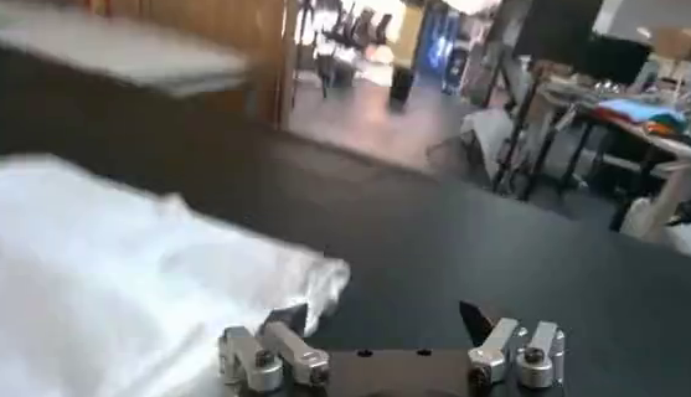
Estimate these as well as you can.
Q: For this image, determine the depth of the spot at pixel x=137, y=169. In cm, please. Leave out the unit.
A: 37.9
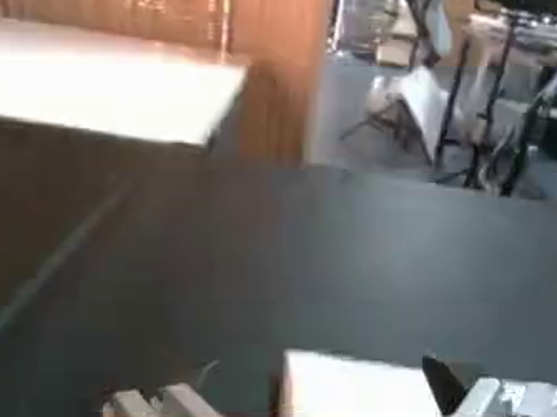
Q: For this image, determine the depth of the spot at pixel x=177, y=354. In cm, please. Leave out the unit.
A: 31.0
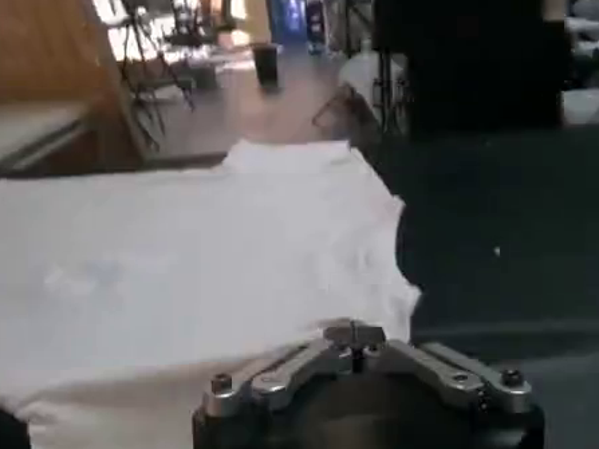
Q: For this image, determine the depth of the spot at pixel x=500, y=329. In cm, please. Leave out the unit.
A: 30.7
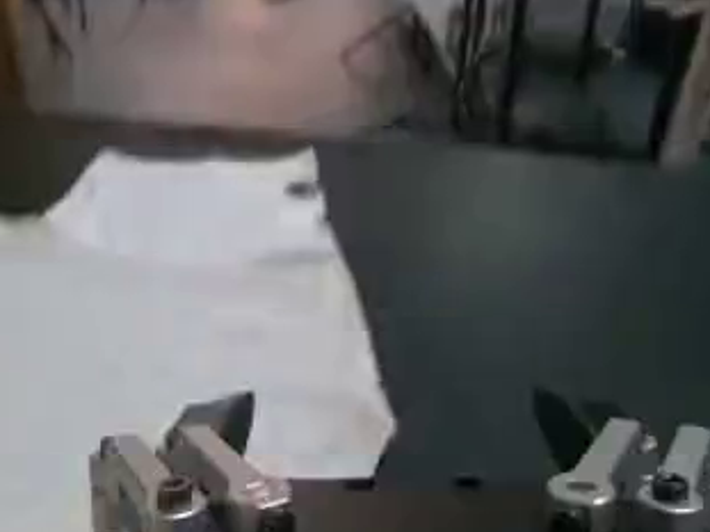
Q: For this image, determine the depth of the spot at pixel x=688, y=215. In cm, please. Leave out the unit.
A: 57.2
